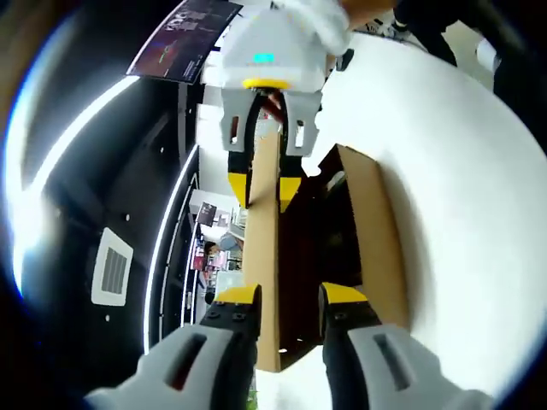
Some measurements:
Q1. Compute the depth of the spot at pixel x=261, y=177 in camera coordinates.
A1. 22.1 cm

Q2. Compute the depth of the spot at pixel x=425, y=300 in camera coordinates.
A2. 15.1 cm

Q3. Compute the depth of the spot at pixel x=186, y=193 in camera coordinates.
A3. 496.3 cm

